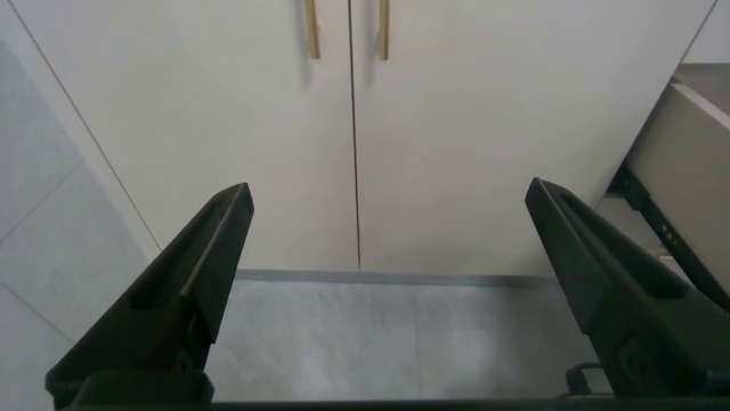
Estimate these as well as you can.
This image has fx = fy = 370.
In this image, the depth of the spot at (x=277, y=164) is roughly 57 centimetres.
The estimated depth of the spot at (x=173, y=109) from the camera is 51 centimetres.
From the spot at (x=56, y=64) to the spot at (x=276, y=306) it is 54 centimetres.
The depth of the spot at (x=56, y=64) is 47 centimetres.
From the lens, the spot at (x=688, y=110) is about 46 centimetres away.
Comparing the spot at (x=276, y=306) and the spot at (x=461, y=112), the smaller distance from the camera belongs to the spot at (x=461, y=112).
